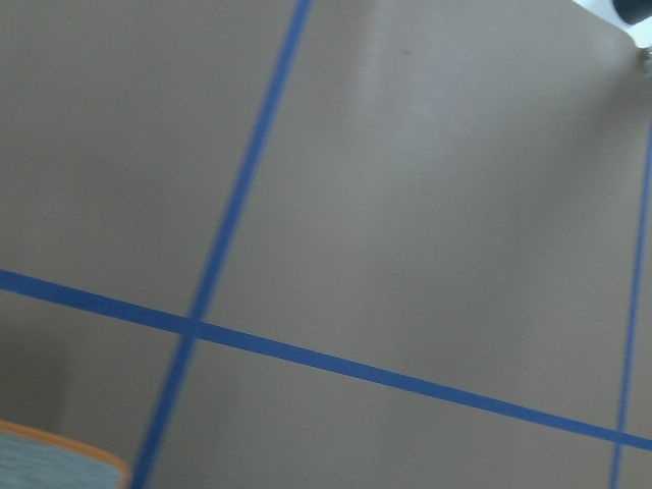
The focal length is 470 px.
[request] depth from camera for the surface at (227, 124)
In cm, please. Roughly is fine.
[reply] Roughly 31 cm from the viewpoint.
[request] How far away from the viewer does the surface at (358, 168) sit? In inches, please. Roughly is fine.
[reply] Roughly 14 in from the viewpoint.
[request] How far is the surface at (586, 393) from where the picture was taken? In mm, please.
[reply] The depth is 420 mm.
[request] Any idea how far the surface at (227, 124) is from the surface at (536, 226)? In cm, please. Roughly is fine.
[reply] roughly 28 cm
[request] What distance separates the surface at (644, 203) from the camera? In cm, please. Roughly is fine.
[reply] The depth is 48 cm.
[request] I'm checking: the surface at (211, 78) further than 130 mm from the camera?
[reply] Yes.
